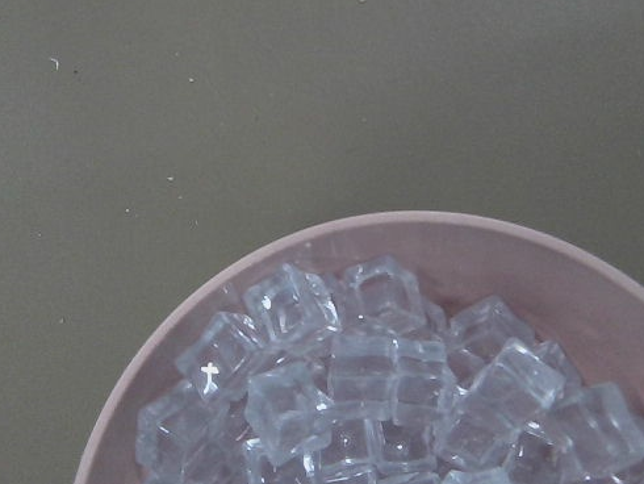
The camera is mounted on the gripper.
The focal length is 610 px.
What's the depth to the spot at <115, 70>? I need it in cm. 30.1
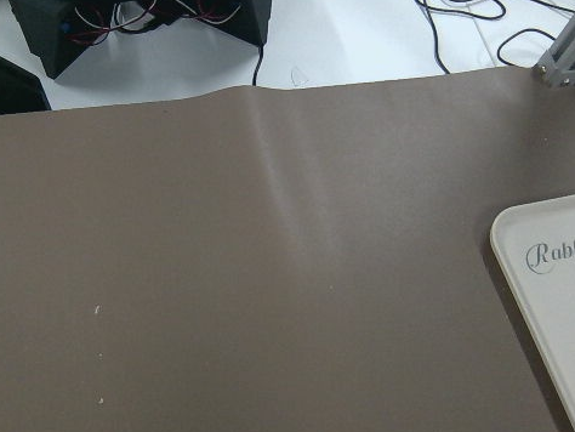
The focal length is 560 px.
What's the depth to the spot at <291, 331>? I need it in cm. 44.9
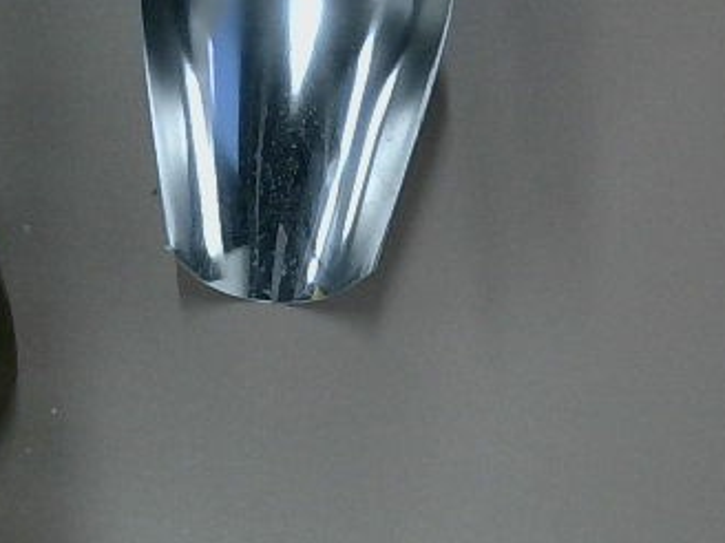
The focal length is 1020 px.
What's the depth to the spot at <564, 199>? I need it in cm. 37.0
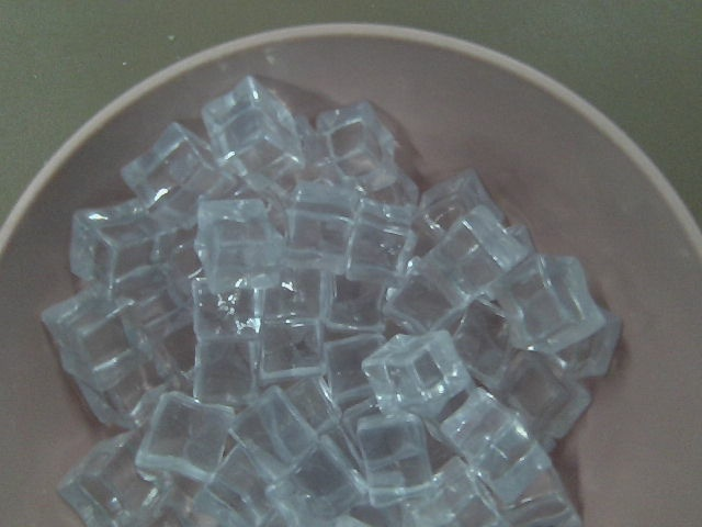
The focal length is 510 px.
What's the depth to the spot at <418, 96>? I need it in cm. 15.3
